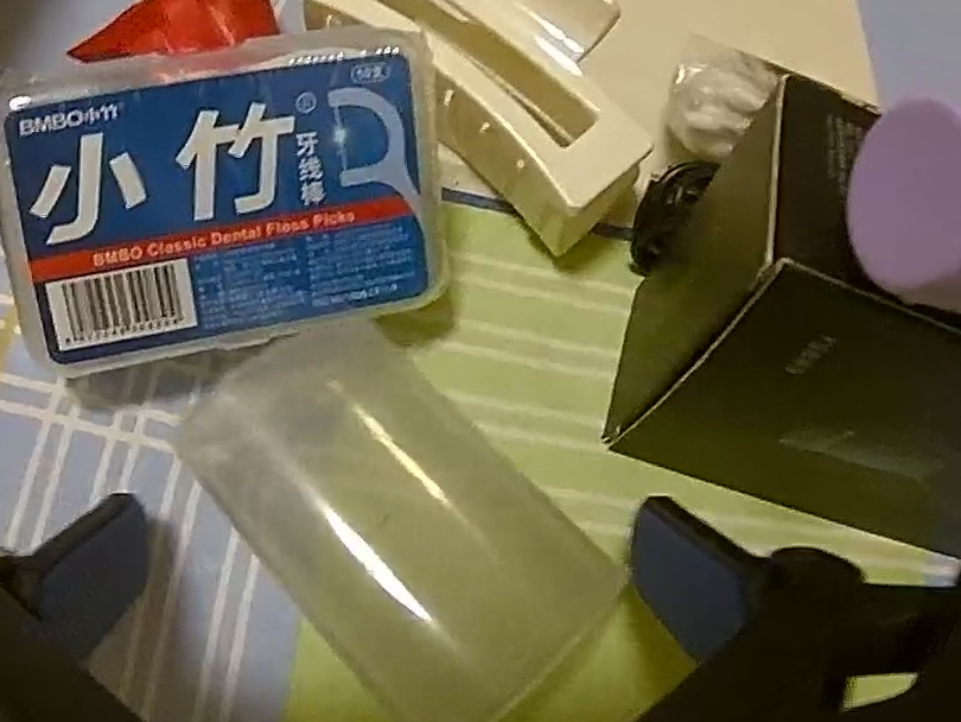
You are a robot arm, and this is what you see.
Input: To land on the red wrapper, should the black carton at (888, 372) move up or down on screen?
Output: Up.
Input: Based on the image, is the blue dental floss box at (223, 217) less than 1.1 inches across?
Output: No.
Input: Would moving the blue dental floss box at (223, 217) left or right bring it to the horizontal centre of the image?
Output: Right.
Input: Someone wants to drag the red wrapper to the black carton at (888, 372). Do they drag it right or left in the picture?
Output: Right.
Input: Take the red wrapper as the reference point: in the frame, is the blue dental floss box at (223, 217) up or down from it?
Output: Down.
